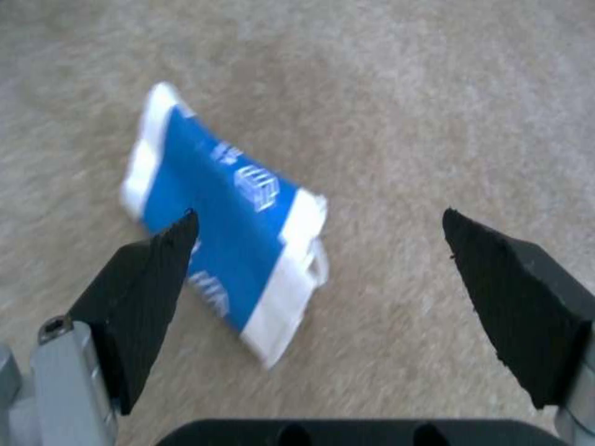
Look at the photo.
What's the camera depth reading for the surface at (207,25)? Answer: 256 mm.
What's the camera depth reading for the surface at (137,80)? Answer: 222 mm.
What's the camera depth reading for the surface at (413,157)? Answer: 281 mm.
What's the camera depth reading for the surface at (558,91)? Answer: 392 mm.
What's the camera depth reading for the surface at (174,175)? Answer: 178 mm.
What's the camera depth reading for the surface at (398,227)? Answer: 254 mm.
How far away does the surface at (292,136) sit from the point where this was shot? Answer: 249 mm.
